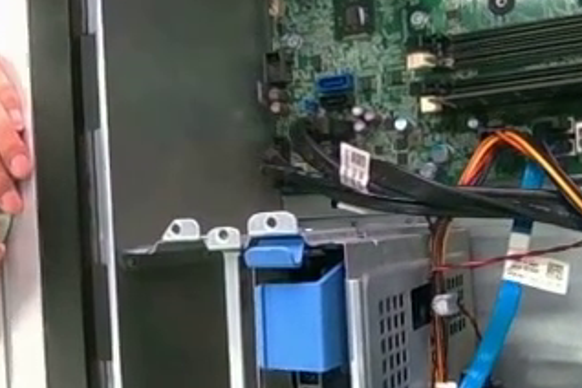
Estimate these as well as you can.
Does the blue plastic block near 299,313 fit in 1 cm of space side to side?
no
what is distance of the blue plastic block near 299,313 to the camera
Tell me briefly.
The distance between the lens and the blue plastic block near 299,313 is 21.8 cm.
